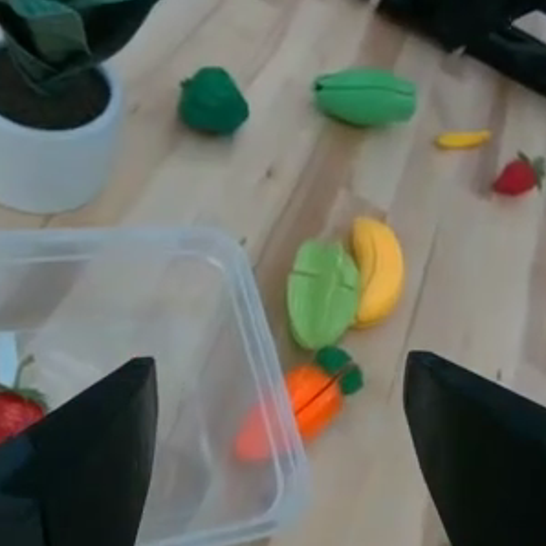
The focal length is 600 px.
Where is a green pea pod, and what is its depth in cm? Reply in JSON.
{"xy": [367, 96], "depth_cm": 51.5}
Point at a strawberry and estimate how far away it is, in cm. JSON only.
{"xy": [521, 176], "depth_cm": 54.1}
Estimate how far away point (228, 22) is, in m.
0.568
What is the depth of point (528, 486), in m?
0.069
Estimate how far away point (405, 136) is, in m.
0.558
